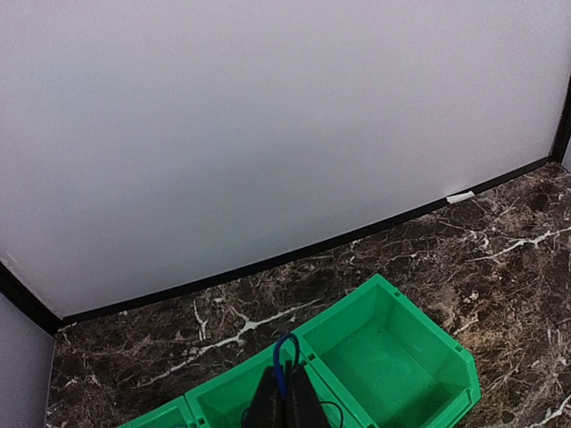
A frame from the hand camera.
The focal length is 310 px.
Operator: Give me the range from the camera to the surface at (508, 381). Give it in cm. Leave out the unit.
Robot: 25.1
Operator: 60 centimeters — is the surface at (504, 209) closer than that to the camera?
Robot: Yes
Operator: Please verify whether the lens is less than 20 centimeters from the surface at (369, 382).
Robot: No
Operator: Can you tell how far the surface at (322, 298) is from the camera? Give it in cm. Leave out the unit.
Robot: 40.3
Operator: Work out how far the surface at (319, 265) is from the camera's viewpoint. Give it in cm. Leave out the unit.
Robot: 44.6
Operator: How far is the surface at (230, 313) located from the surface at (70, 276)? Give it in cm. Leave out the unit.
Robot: 27.7
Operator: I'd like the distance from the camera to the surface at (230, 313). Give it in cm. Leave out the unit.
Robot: 41.0
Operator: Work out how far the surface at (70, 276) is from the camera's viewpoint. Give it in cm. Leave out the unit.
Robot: 41.8
